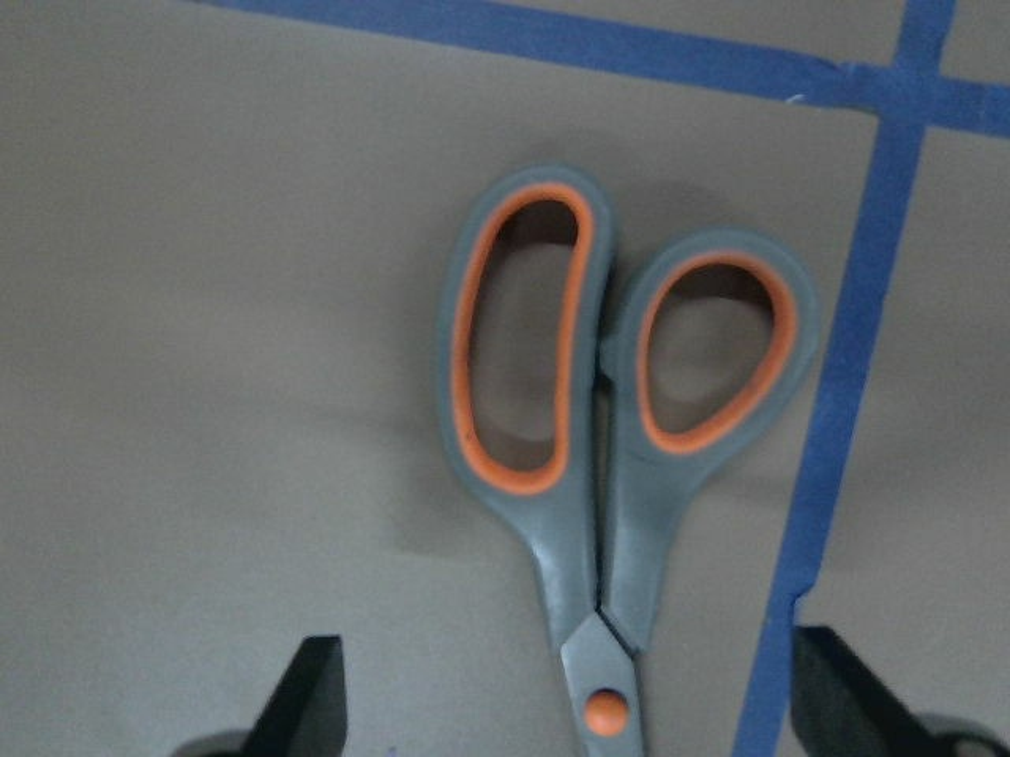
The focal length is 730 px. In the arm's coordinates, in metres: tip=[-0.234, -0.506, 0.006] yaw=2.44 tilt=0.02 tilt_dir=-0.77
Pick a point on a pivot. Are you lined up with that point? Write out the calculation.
Pivot: pixel (606, 713)
Spot straight below the gripper: (562, 637)
Offset right in the picture ≈ 0.010 m
Offset up in the picture ≈ -0.020 m
Picture right, in the arm's axes = (cos(yaw), sin(yaw)) = (cos(2.44), sin(2.44)) = (-0.764, 0.645)
Picture up, in the arm's axes = (-sin(yaw), cos(yaw)) = (-0.645, -0.764)
Move = offset right * picture right + offset up * picture up = 0.010 * (-0.764, 0.645) + (-0.020) * (-0.645, -0.764) = (0.005, 0.022) m
Goal = tip + move = (-0.234, -0.506) + (0.005, 0.022) = (-0.229, -0.484) m
Distance to move = sqrt(0.005^2 + 0.022^2) = 0.023 m
Lined up (within 0.02 m)? 0.023 >= 0.02, so no
